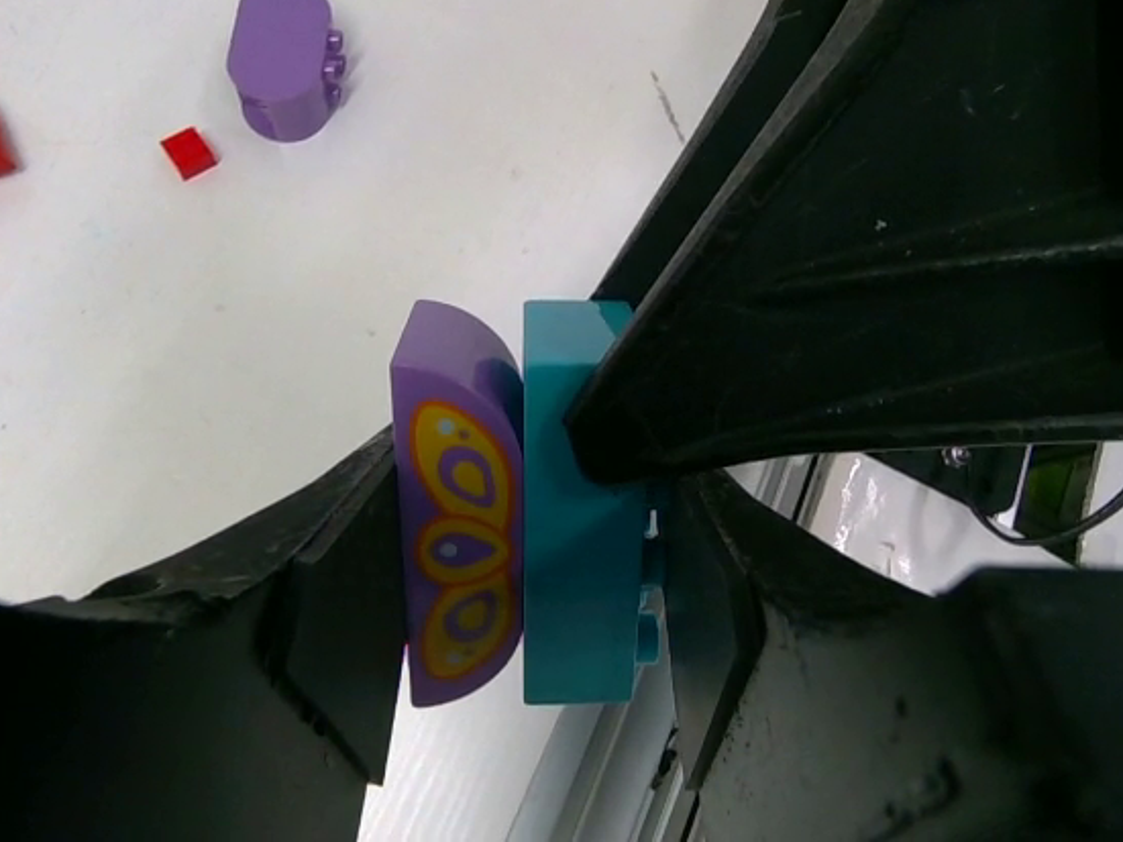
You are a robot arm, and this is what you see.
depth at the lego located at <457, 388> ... 12 centimetres.
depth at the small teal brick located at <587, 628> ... 13 centimetres.
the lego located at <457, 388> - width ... 2 centimetres.
